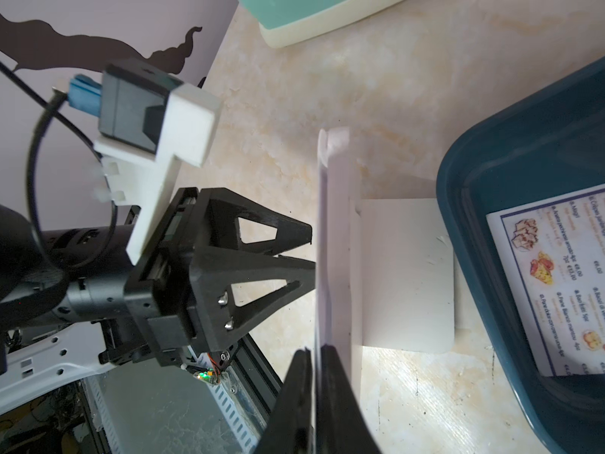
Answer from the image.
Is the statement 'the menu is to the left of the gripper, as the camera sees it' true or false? false
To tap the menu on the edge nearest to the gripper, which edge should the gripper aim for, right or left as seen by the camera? left
